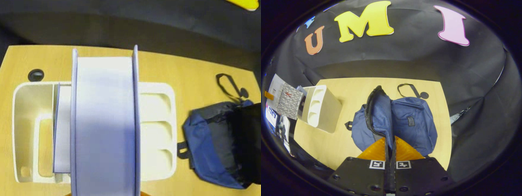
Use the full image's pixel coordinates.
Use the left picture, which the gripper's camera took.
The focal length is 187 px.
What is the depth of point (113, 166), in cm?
10.2
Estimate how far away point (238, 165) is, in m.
0.467
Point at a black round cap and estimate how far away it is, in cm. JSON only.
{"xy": [35, 73], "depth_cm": 55.2}
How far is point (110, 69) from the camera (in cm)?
11.3
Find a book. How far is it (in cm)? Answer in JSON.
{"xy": [105, 158], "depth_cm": 10.3}
